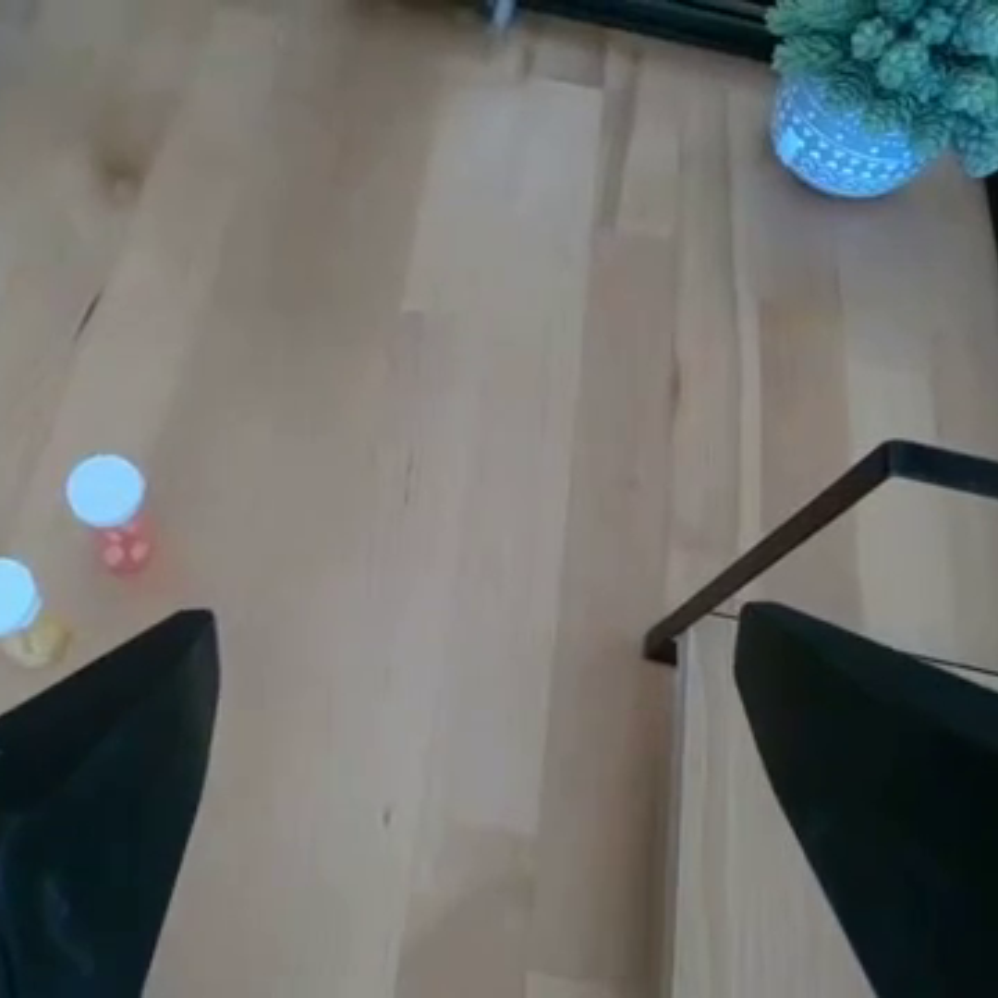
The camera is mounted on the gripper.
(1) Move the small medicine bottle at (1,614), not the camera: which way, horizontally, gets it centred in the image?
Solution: Right
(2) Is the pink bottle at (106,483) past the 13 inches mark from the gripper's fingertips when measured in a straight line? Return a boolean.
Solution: False
